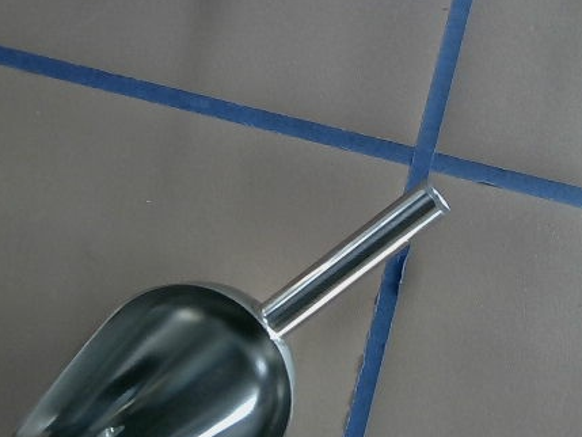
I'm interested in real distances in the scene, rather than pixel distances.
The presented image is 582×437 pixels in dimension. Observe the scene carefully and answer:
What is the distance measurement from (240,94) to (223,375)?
14.3 cm

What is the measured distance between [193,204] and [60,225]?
0.070m

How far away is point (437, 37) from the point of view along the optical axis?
324mm

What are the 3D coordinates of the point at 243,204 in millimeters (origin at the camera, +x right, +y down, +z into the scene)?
(-25, -7, 328)

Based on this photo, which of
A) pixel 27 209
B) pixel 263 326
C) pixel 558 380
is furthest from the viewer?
pixel 27 209

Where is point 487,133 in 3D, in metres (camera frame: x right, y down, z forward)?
(0.102, -0.044, 0.321)

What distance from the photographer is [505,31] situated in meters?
0.322

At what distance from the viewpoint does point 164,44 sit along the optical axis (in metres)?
0.335

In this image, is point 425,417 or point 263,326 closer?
point 263,326

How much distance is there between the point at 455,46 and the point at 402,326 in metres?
0.148

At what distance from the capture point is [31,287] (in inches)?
13.16

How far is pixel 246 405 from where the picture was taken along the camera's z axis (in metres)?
0.295

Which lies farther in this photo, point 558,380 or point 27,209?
point 27,209

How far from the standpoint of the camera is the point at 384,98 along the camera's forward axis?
12.80 inches

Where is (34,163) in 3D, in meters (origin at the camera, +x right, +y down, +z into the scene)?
(-0.135, -0.029, 0.337)

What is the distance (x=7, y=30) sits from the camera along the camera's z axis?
34.1cm

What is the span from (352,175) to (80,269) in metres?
0.150

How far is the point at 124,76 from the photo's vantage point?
335mm

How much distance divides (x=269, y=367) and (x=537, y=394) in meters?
0.138

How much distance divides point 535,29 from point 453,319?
0.516 ft

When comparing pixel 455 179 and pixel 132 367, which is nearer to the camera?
pixel 132 367

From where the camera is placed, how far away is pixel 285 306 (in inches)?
11.02

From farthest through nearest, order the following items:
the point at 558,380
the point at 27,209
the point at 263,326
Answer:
the point at 27,209 > the point at 558,380 > the point at 263,326
